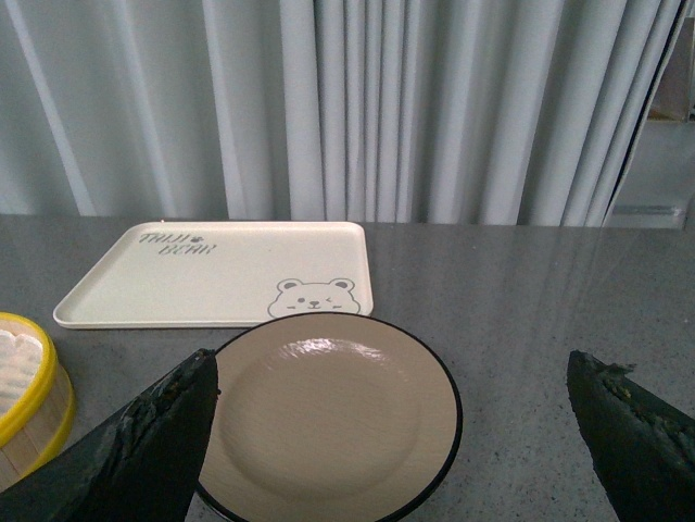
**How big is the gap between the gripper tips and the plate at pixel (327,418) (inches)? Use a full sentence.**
The plate at pixel (327,418) is located 11.5 inches from the end effector's fingertips.

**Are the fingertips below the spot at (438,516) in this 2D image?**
No.

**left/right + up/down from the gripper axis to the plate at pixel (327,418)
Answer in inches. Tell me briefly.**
Move 1.0 inches to the left and 9.0 inches down.

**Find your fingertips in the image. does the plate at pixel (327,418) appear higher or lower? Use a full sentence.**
In the image, the plate at pixel (327,418) appears lower than the fingertips.

